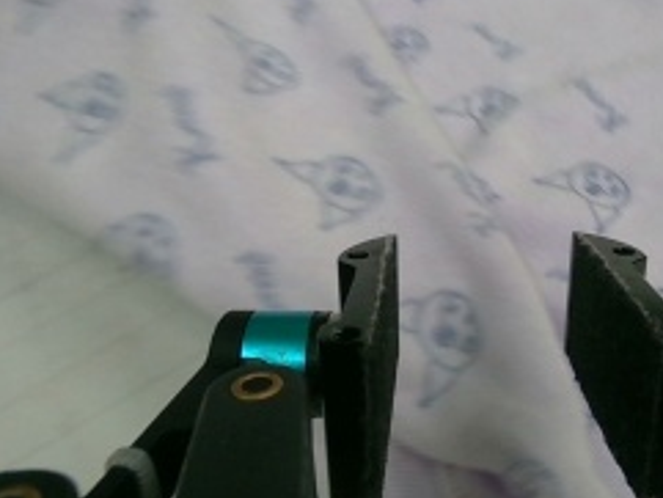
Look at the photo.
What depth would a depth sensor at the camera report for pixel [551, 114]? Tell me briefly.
It's 20.5 cm away.

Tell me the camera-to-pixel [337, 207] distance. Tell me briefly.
Its depth is about 17.2 cm.

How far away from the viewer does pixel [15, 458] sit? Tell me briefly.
Roughly 18.0 cm from the viewpoint.

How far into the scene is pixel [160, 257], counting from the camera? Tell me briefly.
Close to 17.4 cm.

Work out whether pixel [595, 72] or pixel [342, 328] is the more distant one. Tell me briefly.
Pixel [595, 72] is farther.

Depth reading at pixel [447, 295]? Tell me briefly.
About 14.5 cm from the camera.

